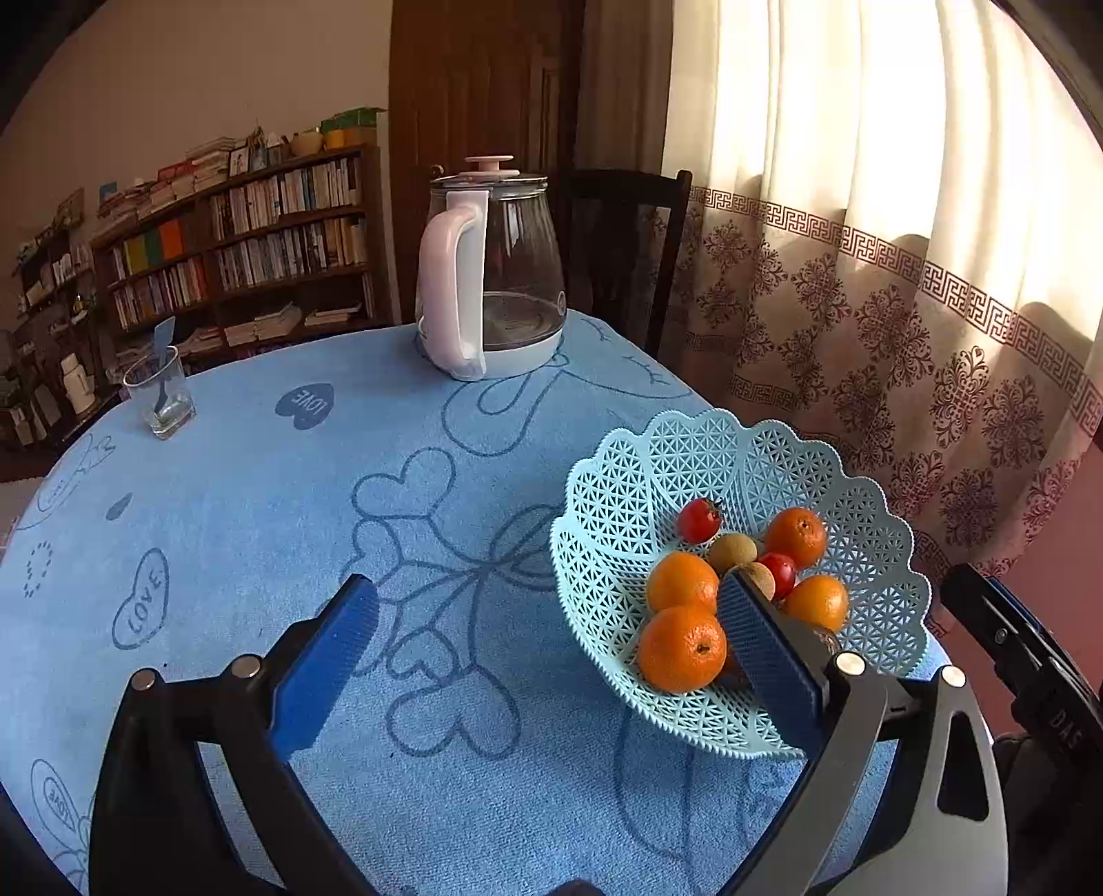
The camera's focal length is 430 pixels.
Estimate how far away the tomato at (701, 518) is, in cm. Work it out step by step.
Actual span ≈ 2.8 cm
Edges: (682, 538), (715, 505)
Span in the image = √((715 − 682)² + (538 − 505)²) = 47 px
Depth = focal length × actual span / span in the image = 430 × 2.8 / 47 = 25.6 cm
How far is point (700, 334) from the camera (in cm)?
106.8
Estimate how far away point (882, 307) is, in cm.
53.7
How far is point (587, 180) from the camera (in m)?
1.06
